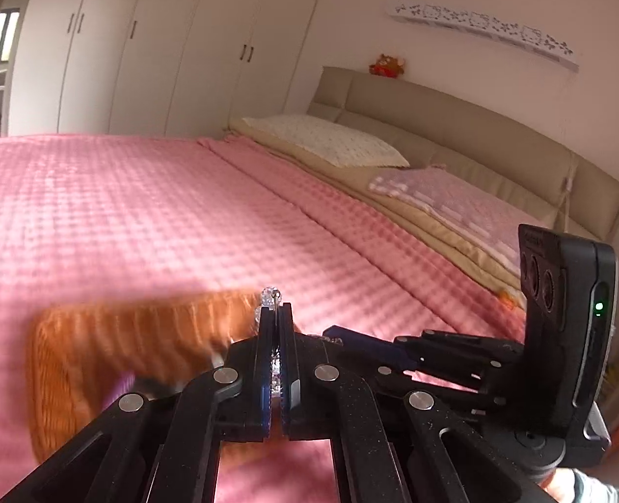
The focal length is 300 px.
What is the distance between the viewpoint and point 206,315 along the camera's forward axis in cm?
34.1

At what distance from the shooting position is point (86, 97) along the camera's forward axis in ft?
4.218

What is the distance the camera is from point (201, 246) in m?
0.535

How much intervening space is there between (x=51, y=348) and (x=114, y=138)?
3.458ft

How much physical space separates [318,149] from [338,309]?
80.3 centimetres

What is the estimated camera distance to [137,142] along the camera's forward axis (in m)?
0.995

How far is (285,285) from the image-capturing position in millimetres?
526

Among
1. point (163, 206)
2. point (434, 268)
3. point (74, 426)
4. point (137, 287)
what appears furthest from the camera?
point (434, 268)

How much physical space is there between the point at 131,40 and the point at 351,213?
1709 mm

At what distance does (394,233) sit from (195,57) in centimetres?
177.5

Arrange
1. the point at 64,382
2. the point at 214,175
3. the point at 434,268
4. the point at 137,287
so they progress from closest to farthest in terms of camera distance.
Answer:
the point at 64,382 → the point at 137,287 → the point at 434,268 → the point at 214,175

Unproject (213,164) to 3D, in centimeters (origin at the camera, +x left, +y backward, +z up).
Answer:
(34.2, -101.5, 31.1)

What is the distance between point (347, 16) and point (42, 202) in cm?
225.2

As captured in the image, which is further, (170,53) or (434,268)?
(170,53)

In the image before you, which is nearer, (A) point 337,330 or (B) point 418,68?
(A) point 337,330

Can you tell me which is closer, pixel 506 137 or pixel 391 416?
pixel 391 416

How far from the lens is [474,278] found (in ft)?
2.455

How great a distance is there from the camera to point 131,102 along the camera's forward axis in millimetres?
1523

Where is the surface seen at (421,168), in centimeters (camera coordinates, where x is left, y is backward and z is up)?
(-53.7, -132.0, 38.3)

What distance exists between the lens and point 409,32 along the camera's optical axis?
144.6 centimetres

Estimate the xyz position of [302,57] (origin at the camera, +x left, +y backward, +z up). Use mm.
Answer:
(19, -2122, 1586)

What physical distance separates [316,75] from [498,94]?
1.378 m

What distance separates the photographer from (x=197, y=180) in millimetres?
833
